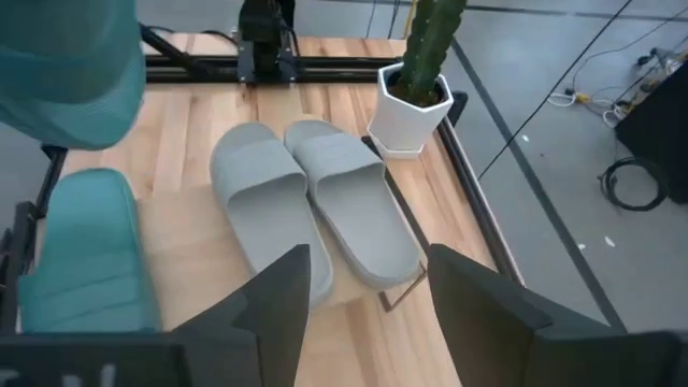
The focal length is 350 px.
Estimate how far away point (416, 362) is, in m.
0.49
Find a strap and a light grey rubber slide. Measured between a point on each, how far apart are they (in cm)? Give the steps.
Strap: at (252, 166), depth: about 39.1 cm
Light grey rubber slide: at (349, 192), depth: about 42.6 cm
Gap in the image plane: about 11.5 cm
Depth gap = 42.6 - 39.1 = 3.5 cm
Straight-line distance = sqrt(gap in the image plane^2 + depth gap^2) = sqrt(11.5^2 + 3.5^2) = 12.0 cm
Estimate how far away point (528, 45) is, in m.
2.74
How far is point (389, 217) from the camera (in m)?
0.42
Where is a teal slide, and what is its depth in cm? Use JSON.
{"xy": [87, 294], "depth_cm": 30.2}
